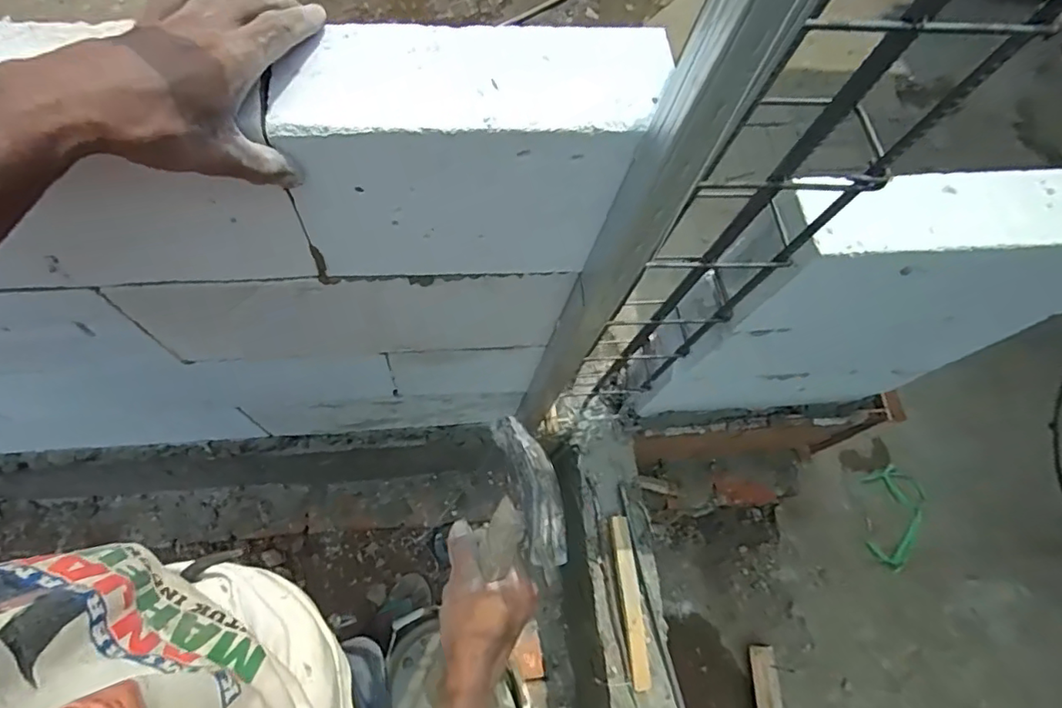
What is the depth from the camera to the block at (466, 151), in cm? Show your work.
Edges: (263, 118), (652, 118)
Actual span across the line of sight ≈ 32.8 cm
Span in the image = 652 − 263 = 389 px
Focal length ≈ 560 px
Distance = focal length × actual span ÷ span in the image = 560 × 32.8 ÷ 389 = 47.2 cm
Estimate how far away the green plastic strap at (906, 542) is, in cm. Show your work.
Edges: (892, 463), (897, 571)
Actual span across the line of sight ≈ 29.8 cm
Span in the image = √((897 − 892)² + (571 − 463)²) = 108 px
Distance = focal length × actual span ÷ span in the image = 560 × 29.8 ÷ 108 = 154.5 cm
